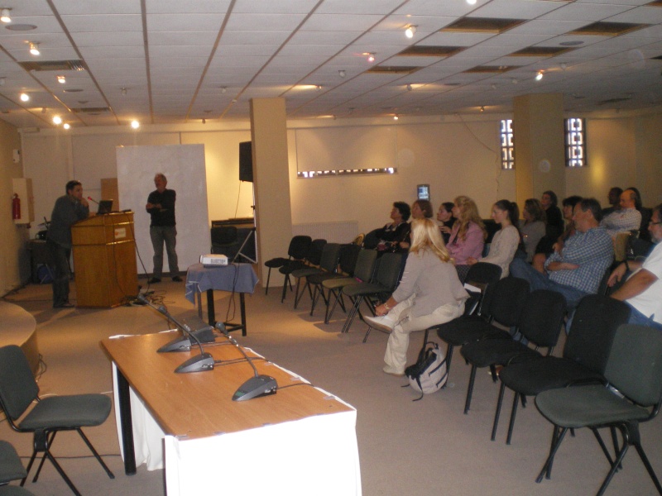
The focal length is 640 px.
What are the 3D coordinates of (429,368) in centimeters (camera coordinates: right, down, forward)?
(75, 92, 485)

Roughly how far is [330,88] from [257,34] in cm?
364

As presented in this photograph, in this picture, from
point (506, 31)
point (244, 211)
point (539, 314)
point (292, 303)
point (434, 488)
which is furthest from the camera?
point (244, 211)

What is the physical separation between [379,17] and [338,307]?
4128 mm

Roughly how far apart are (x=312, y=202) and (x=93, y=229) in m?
5.99

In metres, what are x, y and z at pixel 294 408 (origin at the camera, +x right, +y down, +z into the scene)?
(-0.14, 0.61, 2.42)

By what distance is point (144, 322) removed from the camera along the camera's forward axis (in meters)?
8.13

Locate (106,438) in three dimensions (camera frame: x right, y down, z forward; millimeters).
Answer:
(-1521, 1291, 4316)

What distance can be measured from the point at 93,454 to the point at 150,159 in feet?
31.1

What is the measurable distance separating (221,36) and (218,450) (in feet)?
16.6

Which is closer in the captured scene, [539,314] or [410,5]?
[539,314]

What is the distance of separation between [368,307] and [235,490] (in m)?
6.02

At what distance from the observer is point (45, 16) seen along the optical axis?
5.34 m

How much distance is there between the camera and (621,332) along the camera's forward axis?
3.30m

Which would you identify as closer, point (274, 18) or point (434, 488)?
point (434, 488)

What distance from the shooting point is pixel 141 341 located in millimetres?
3721

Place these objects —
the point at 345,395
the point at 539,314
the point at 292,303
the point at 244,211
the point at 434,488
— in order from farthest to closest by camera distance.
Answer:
the point at 244,211 → the point at 292,303 → the point at 345,395 → the point at 539,314 → the point at 434,488

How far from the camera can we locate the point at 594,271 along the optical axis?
208 inches

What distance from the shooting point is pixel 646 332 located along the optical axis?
123 inches

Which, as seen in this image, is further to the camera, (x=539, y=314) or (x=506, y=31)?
(x=506, y=31)

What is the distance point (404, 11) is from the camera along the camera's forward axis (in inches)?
227

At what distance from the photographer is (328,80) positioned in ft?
30.0

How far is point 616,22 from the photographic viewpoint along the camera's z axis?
6648mm
